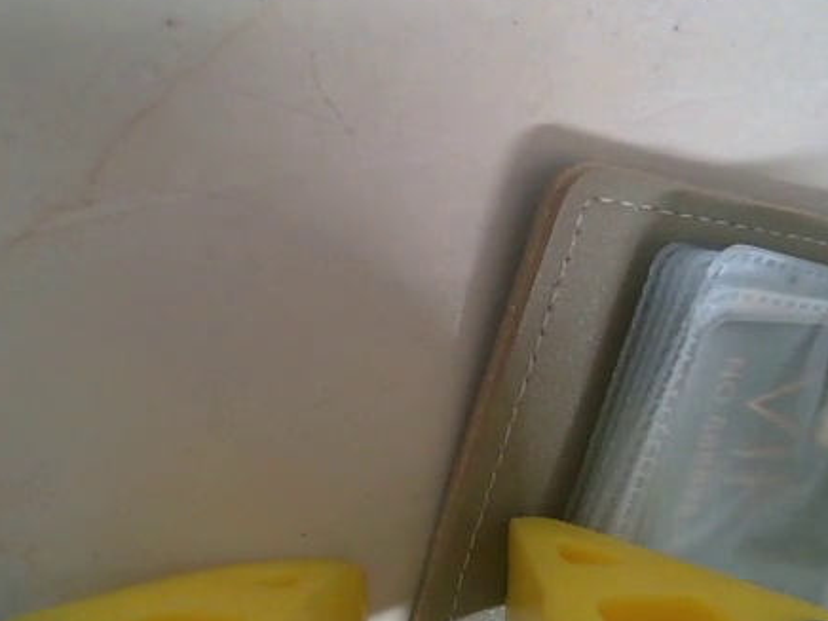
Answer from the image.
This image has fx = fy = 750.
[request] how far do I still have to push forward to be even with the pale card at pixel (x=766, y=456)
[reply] Approx. 1.3 centimeters.
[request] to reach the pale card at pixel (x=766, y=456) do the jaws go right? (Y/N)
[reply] Y.
